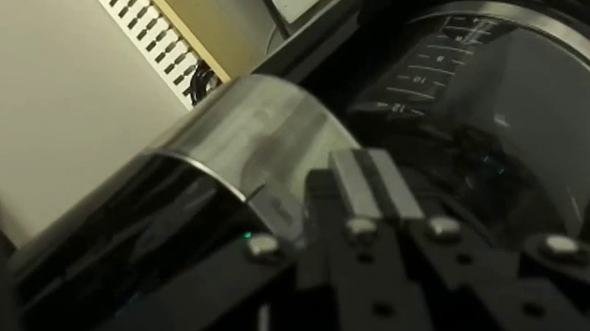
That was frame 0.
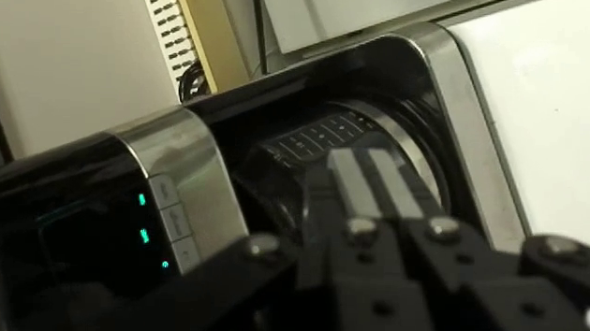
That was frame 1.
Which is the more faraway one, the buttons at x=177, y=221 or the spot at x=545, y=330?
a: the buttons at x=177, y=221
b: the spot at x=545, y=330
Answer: a
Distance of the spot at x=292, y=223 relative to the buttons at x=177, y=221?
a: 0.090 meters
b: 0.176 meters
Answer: a
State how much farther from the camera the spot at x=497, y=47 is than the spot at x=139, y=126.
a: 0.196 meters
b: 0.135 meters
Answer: b
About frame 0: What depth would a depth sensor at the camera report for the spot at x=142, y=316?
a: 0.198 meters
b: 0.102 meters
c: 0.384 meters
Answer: b
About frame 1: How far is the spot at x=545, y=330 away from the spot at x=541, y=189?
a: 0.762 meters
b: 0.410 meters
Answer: b
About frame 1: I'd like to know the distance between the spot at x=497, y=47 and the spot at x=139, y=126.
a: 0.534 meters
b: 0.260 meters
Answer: b
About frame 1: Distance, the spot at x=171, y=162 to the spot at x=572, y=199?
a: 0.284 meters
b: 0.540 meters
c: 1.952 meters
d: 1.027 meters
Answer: a
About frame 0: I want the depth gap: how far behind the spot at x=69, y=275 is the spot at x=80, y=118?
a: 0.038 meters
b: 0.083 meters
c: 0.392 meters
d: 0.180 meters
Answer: c
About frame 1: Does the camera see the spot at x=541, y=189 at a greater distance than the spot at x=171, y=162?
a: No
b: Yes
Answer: b
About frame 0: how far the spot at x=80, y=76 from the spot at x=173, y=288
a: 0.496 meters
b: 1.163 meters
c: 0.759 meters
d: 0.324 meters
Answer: a
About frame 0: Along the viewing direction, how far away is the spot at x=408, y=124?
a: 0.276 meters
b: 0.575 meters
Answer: a
